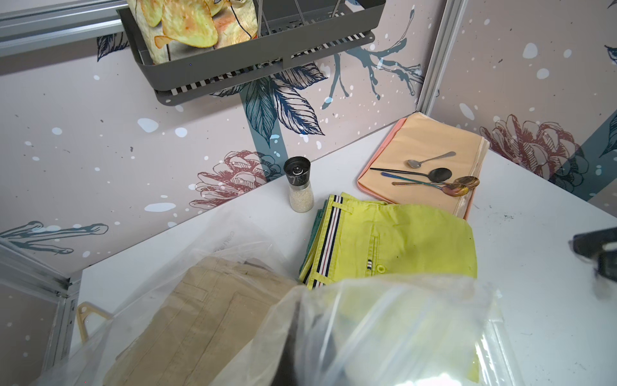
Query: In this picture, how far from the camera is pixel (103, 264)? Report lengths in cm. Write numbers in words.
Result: fifty-two centimetres
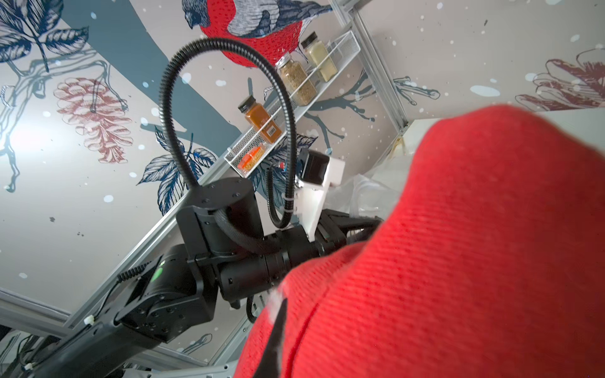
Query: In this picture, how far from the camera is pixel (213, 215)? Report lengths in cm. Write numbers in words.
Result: eighteen centimetres
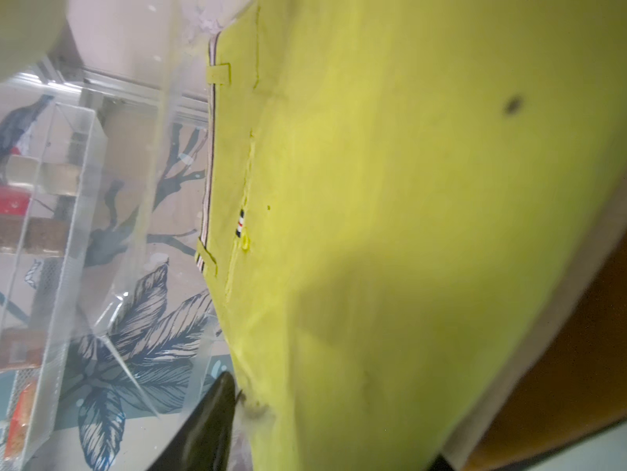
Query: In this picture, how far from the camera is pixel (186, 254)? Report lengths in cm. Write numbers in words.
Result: fifty-one centimetres
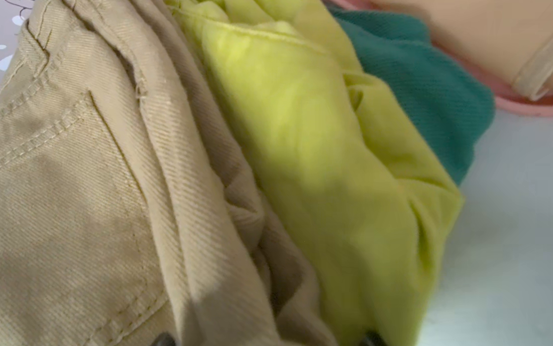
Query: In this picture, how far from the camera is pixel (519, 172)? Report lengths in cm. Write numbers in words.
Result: thirteen centimetres
